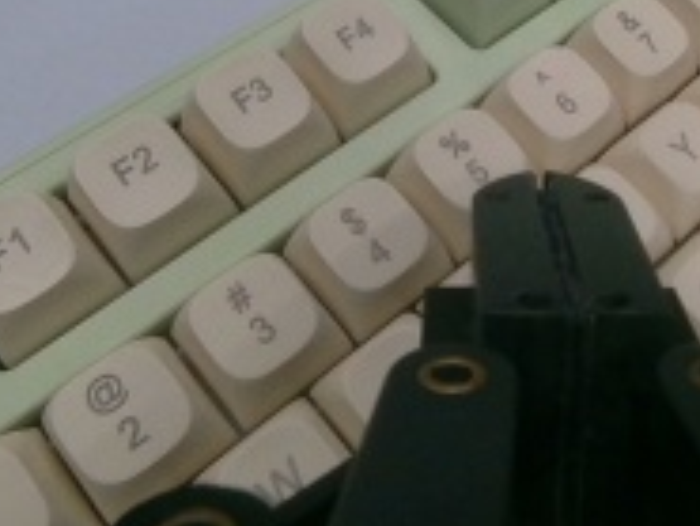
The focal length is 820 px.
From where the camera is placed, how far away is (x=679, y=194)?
0.386 ft

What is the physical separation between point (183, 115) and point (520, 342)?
70mm

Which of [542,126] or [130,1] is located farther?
[130,1]

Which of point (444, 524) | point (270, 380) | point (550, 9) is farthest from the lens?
point (550, 9)

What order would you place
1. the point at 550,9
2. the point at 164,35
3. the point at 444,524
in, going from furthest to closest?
1. the point at 164,35
2. the point at 550,9
3. the point at 444,524

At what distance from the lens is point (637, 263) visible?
0.256 feet

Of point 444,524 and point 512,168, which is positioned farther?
point 512,168

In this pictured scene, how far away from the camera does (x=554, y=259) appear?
0.081 m

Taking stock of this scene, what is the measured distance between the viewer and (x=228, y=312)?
109 mm

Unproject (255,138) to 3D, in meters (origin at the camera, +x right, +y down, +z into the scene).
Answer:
(-0.013, -0.018, 0.119)

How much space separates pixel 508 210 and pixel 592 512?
33 mm

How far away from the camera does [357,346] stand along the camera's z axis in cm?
11.4

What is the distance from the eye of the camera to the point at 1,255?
112mm

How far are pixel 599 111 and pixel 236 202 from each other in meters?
0.057

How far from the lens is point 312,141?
124 millimetres

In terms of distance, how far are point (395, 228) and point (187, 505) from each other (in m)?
0.058

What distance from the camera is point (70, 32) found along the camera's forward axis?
0.589ft

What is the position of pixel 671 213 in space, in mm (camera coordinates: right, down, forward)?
(48, -7, 118)

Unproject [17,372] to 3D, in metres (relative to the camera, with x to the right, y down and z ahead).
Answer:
(-0.043, 0.014, 0.115)

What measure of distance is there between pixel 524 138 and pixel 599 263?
46 millimetres

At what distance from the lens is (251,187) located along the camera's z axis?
12.2cm
